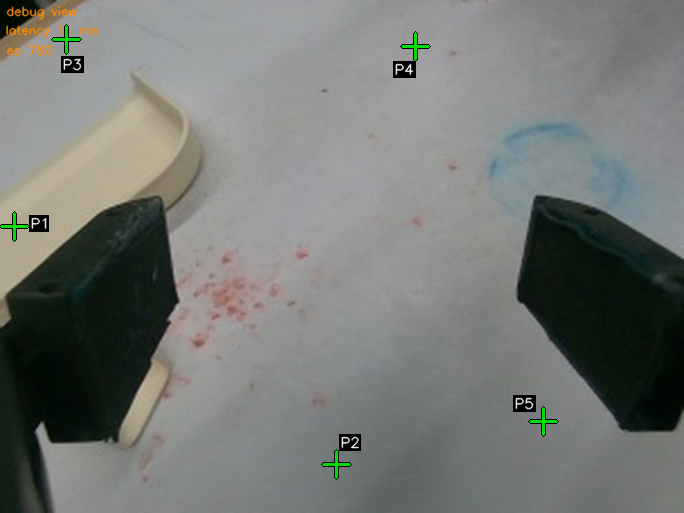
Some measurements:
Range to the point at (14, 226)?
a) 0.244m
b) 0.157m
a) 0.244m
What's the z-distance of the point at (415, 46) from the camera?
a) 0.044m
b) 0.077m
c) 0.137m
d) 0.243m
d) 0.243m
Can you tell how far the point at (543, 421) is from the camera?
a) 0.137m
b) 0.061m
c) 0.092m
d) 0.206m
a) 0.137m
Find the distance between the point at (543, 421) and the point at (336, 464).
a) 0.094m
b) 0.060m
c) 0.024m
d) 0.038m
b) 0.060m
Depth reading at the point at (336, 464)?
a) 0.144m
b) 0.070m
a) 0.144m
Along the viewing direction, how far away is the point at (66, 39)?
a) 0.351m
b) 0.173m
a) 0.351m
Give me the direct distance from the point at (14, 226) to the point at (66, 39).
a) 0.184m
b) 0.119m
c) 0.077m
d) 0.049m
a) 0.184m
